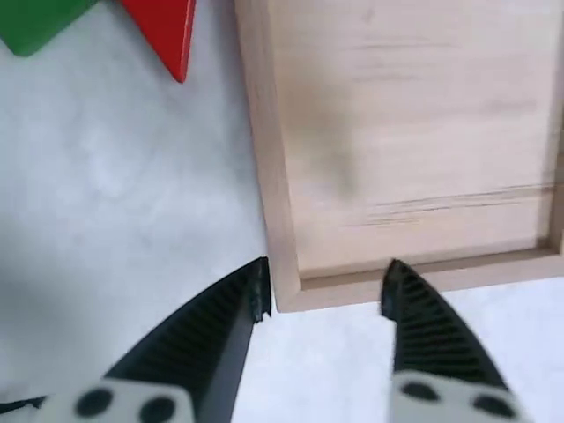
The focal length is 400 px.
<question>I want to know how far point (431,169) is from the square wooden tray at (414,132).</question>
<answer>16 mm</answer>
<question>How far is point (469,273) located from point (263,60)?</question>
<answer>115 mm</answer>
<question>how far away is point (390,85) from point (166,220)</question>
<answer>93 mm</answer>
